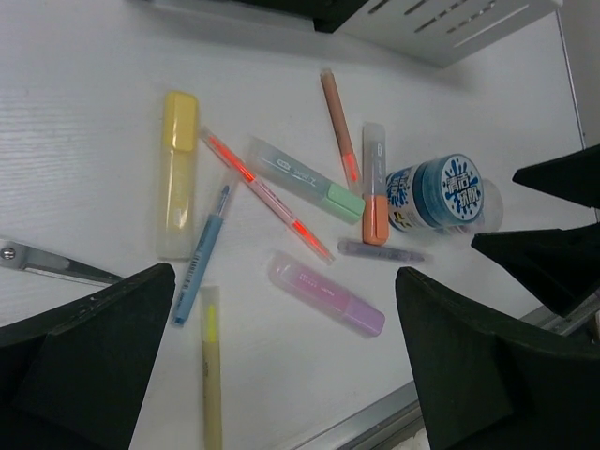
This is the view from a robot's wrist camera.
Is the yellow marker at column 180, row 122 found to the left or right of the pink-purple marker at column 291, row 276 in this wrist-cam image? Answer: left
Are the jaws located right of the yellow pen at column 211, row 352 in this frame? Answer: Yes.
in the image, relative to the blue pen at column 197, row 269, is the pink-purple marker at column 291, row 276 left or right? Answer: right
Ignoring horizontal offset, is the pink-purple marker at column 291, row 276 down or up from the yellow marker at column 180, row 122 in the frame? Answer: down
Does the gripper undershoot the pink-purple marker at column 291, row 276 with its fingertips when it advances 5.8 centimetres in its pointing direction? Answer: Yes.
